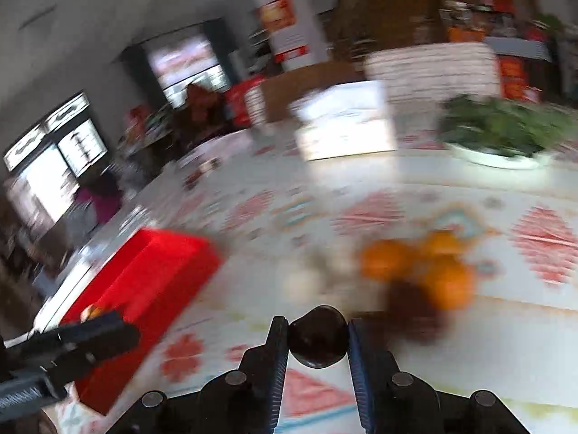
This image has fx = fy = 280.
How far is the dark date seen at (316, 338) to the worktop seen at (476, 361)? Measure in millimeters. 107
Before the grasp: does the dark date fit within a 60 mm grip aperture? Yes
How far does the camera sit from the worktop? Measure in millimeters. 140
